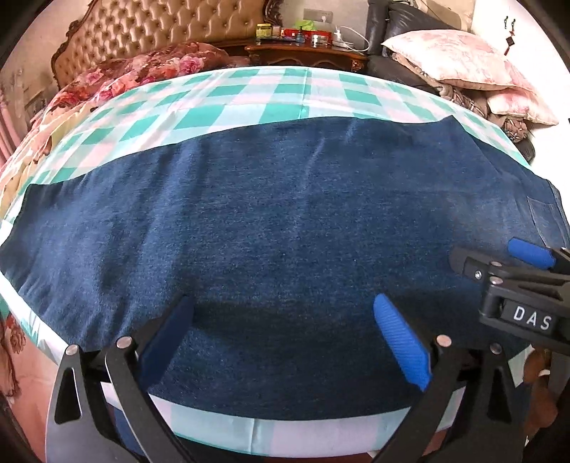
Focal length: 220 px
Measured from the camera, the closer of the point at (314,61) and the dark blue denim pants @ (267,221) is the dark blue denim pants @ (267,221).
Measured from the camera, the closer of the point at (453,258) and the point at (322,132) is the point at (453,258).
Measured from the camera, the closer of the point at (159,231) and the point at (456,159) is the point at (159,231).
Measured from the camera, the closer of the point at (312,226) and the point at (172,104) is the point at (312,226).
